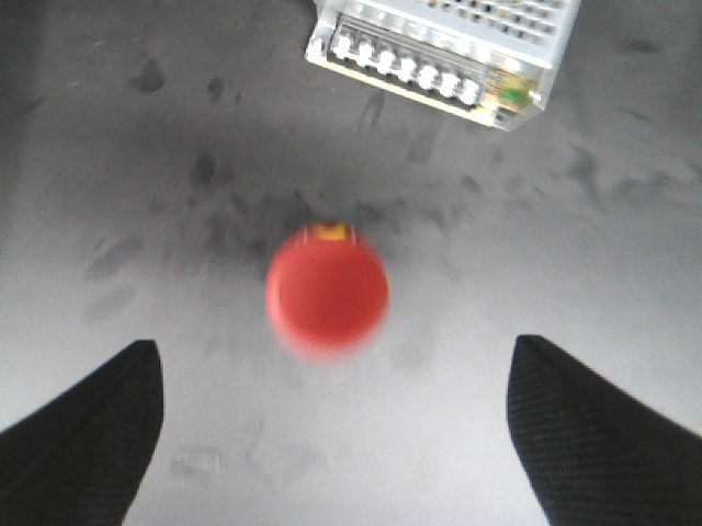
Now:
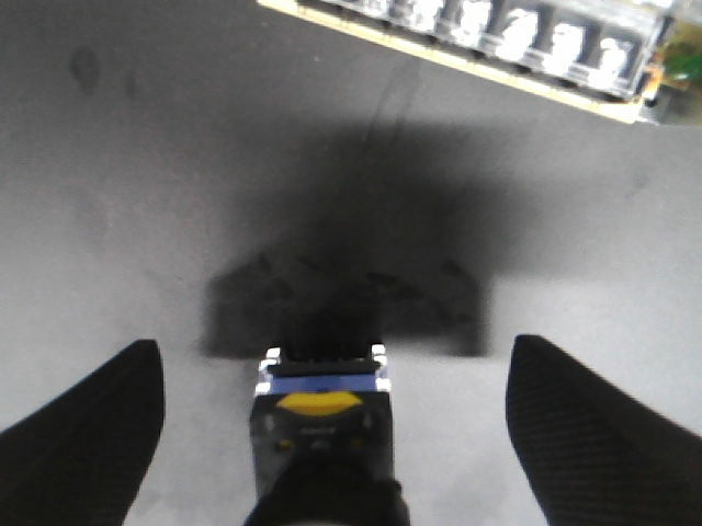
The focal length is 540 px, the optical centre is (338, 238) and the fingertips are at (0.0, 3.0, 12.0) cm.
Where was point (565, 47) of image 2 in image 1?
[448, 81]
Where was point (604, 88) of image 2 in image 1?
[469, 102]
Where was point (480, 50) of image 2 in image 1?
[411, 83]
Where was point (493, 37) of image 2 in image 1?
[416, 76]
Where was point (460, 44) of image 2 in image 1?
[402, 80]
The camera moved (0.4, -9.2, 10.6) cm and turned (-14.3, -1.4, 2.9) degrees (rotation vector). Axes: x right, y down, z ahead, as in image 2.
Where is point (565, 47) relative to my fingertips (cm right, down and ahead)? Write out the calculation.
Same point in image 1: (448, 81)
Lens distortion: small
Without the rotation = (448, 81) rotated by (14.3, 1.4, -2.9) degrees = (463, -88)
Shift in y = -88 - 47 = -135 px
Pixels from centre = -88 - 238 = -326 px
Depth = (focal length × move down - pixels from centre × move ahead) / shift = (540 × (-9.2) - (-326) × 10.6) / (-135) = (-4968 - (-3455.6)) / (-135) = -1512.4 / (-135) = 11.2 cm
Right of the camera = (x - centre x) × depth / focal length = (565 - 338) × 11.2 / 540 = 4.7 cm
Down from the camera = (y - centre y) × depth / focal length = (47 - 238) × 11.2 / 540 = -4.0 cm
Offset = (right, down, depth) - fingertips = (4.7, -4.0, 11.2) - (0.0, 3.0, 12.0) = (4.7, -7.0, -0.8) cm
Between the fingers? no
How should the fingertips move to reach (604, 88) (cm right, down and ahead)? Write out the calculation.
Same point in image 1: (469, 102)
Lens distortion: small
Without the rotation = (469, 102) rotated by (14.3, 1.4, -2.9) degrees = (486, -64)
Shift in y = -64 - 88 = -152 px
Pixels from centre = -64 - 238 = -302 px
Depth = (focal length × move down - pixels from centre × move ahead) / shift = (540 × (-9.2) - (-302) × 10.6) / (-152) = (-4968 - (-3201.2)) / (-152) = -1766.8 / (-152) = 11.6 cm
Right of the camera = (x - centre x) × depth / focal length = (604 - 338) × 11.6 / 540 = 5.7 cm
Down from the camera = (y - centre y) × depth / focal length = (88 - 238) × 11.6 / 540 = -3.2 cm
Offset = (right, down, depth) - fingertips = (5.7, -3.2, 11.6) - (0.0, 3.0, 12.0) = (5.7, -6.2, -0.4) cm
Between the fingers? no
